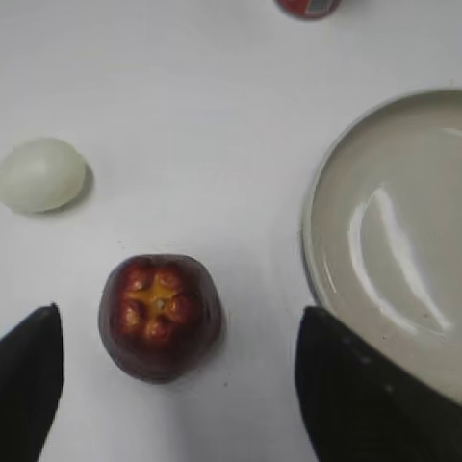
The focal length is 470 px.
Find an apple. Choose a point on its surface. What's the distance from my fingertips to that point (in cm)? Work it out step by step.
Where the fingertips would meet: at (176, 340), depth: about 12.0 cm
Apple: at (160, 310), depth: about 22.9 cm
Ahead = object depth - fingertip depth = 22.9 - 12.0 = 10.9 cm
Right of the fingertips: about -0.6 cm
Down from the fingertips: about 1.4 cm
Straight-line distance = sqrt(ahead^2 + right^2 + down^2) = sqrt(10.9^2 + (-0.6)^2 + 1.4^2) = 11.0 cm
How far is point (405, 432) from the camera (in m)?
0.068
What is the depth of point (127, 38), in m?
0.354
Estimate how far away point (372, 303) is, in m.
0.294
